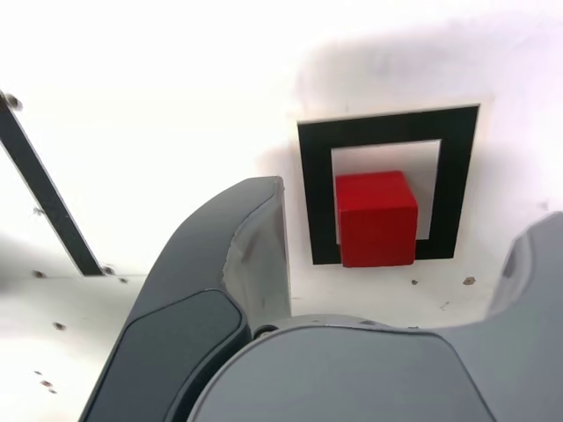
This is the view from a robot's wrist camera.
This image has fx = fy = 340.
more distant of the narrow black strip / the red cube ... narrow black strip
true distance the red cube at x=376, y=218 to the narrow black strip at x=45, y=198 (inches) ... 9
